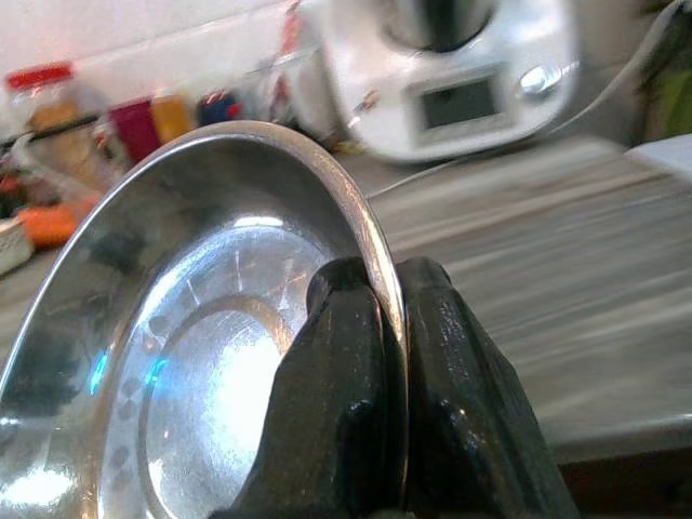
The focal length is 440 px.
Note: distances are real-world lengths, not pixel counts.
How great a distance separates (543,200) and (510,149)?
0.160 metres

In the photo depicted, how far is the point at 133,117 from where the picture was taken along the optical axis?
2.330 ft

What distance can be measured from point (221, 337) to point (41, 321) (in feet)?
0.231

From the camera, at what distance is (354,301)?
0.075 metres

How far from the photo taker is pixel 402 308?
7.8 centimetres

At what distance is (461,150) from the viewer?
0.485 meters

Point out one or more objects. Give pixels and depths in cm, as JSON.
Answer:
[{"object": "plate", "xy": [195, 358], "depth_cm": 15.9}]

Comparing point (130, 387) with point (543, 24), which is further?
point (543, 24)

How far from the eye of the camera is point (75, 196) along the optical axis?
1.769ft

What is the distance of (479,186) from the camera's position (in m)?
0.423

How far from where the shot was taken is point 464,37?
0.506m

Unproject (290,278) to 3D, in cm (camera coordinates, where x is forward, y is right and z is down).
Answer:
(14.6, -1.9, 0.8)

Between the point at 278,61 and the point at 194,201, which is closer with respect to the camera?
the point at 194,201

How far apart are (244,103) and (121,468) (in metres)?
0.670

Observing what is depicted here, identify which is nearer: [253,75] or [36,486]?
[36,486]

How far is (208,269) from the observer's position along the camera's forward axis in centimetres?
17.1

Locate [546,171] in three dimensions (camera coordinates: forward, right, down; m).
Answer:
(0.415, 0.188, -0.077)

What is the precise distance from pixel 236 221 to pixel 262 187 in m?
0.025
